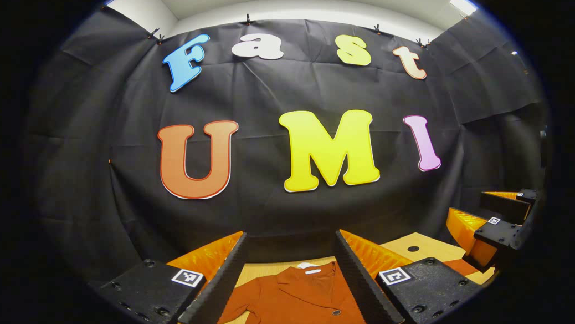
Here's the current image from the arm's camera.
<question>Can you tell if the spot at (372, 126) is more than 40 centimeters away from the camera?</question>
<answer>Yes.</answer>
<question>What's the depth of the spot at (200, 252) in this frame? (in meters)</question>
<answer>0.097 meters.</answer>
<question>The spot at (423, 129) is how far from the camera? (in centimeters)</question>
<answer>53.7 centimeters.</answer>
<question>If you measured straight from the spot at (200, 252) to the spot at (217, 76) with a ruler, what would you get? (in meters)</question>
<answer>0.674 meters.</answer>
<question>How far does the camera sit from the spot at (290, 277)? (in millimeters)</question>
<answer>456 millimeters.</answer>
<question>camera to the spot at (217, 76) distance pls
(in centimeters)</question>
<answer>56.4 centimeters.</answer>
